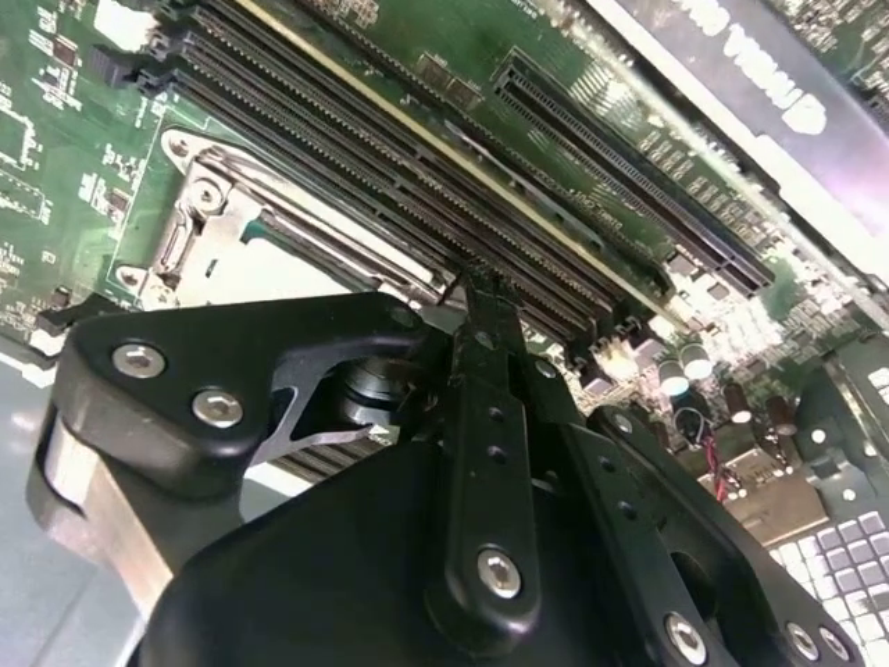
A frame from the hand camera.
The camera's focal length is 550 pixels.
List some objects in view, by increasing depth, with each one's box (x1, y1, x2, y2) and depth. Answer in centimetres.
silver metal bar: [533, 0, 889, 331]; 5.8 cm
perforated metal panel: [770, 511, 889, 667]; 15.3 cm
green motherboard: [0, 0, 889, 399]; 16.2 cm

